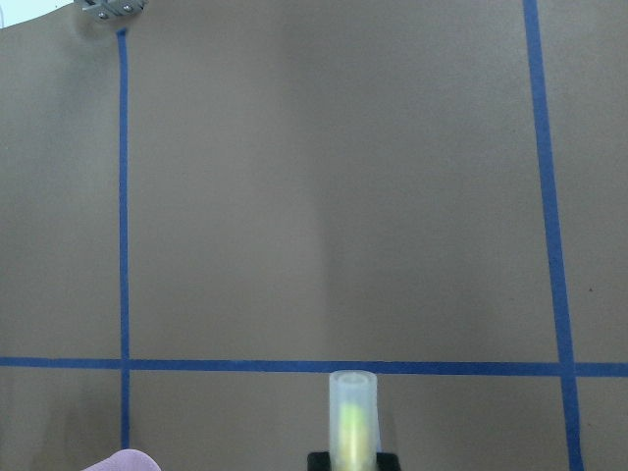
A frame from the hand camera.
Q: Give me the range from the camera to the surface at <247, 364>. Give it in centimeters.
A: 41.1cm
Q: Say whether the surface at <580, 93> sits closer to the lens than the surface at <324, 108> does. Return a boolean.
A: true
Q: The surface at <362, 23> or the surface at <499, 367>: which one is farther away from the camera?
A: the surface at <362, 23>
